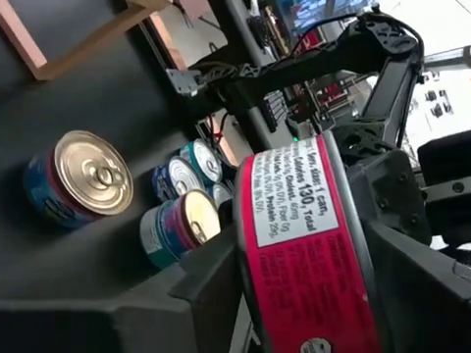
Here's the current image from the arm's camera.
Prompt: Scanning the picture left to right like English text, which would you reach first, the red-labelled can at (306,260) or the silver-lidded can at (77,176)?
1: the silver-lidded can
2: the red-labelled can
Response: 1

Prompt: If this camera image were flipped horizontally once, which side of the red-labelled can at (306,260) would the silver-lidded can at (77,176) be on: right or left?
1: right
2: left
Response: 1

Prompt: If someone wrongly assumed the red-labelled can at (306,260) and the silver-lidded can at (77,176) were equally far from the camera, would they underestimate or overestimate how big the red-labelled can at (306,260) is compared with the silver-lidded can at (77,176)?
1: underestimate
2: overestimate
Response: 2

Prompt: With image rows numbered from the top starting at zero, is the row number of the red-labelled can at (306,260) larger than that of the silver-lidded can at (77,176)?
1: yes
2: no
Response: 1

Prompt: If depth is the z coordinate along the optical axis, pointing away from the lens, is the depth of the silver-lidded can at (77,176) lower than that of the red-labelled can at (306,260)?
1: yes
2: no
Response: 2

